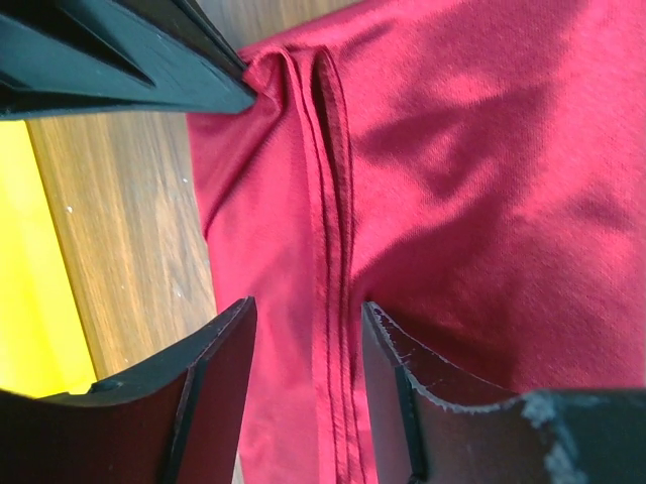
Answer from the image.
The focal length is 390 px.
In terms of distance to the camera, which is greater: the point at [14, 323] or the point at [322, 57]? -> the point at [14, 323]
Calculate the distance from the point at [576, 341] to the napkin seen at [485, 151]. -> 2.4 inches
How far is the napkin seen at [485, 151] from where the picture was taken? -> 4.6 inches
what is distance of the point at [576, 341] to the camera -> 4.4 inches
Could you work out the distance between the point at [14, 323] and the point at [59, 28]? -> 9.0 inches
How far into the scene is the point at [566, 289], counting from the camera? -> 4.4 inches
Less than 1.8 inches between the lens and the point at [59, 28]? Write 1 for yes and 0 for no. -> 0
